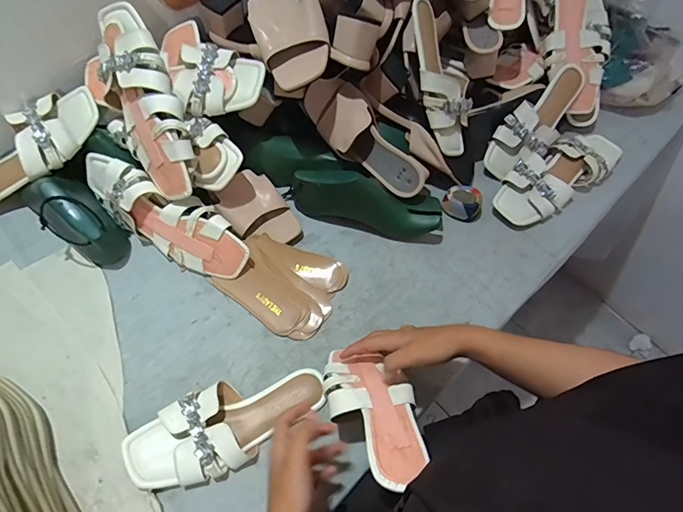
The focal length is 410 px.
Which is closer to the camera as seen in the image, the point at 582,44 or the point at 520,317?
the point at 582,44

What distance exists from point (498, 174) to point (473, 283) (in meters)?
0.223

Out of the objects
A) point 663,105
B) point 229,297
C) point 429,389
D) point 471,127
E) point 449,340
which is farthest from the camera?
point 663,105

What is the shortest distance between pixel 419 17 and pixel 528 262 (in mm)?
409

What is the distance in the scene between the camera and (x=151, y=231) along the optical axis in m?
0.612

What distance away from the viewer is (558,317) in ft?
4.498

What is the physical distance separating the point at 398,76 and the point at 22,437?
659mm

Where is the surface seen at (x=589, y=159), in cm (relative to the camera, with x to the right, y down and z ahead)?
(42.2, -16.4, 69.1)

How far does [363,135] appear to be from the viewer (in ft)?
2.100

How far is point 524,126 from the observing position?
676mm

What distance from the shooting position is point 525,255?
657 millimetres

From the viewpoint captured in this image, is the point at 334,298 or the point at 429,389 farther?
the point at 334,298

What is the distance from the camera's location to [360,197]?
2.060 feet

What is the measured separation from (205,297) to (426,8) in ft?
1.764

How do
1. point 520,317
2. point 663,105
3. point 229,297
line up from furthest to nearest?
point 520,317
point 663,105
point 229,297

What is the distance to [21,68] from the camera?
578 millimetres

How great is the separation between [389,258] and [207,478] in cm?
38.1

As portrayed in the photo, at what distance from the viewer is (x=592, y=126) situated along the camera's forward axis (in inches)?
30.07

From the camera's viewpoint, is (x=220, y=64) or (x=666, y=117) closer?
(x=220, y=64)

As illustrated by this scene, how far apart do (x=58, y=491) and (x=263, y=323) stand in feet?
0.933

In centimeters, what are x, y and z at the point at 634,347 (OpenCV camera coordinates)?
(98.2, 30.8, 135.7)

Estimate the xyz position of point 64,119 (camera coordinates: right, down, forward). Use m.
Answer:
(-0.387, -0.191, 0.591)

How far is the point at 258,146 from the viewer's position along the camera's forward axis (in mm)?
647
